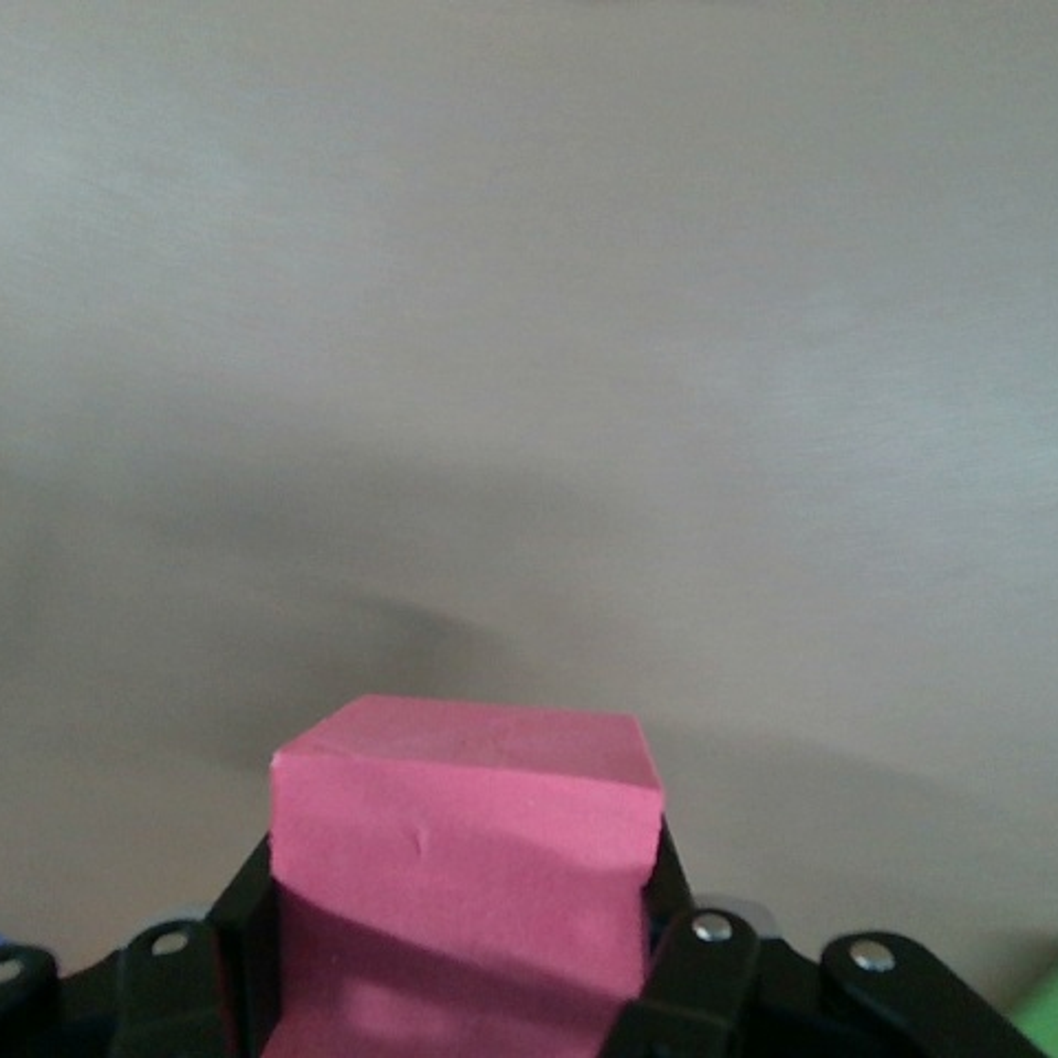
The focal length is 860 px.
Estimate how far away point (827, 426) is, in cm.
26.1
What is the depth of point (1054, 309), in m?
0.250
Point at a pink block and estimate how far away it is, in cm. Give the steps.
Location: (463, 847)
Opposite edges: (275, 876), (643, 883)
Apparent size = sqrt((643 - 275)^2 + (883 - 876)^2) = 368 px
Real size ≈ 5.6 cm
Depth = focal length * real size / apparent size = 860 * 5.6 / 368 = 13.1 cm
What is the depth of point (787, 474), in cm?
26.4
